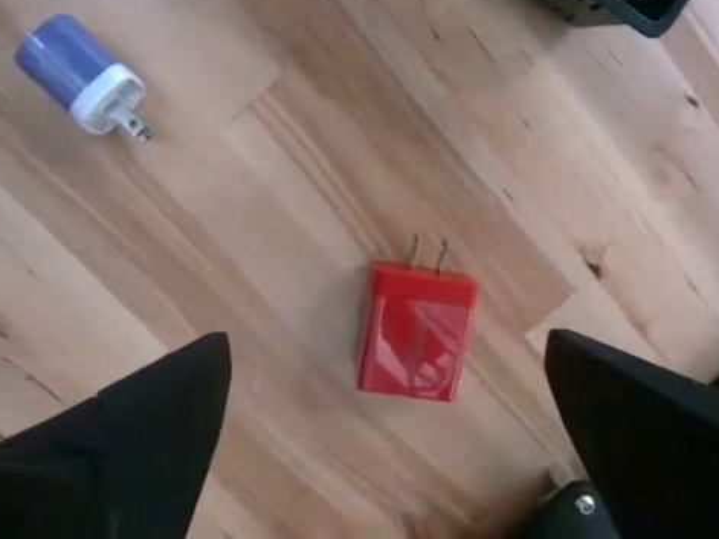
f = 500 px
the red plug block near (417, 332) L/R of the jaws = Right.
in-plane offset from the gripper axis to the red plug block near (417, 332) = Right 1.8cm and down 4.6cm.
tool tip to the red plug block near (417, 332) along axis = 9.3cm.
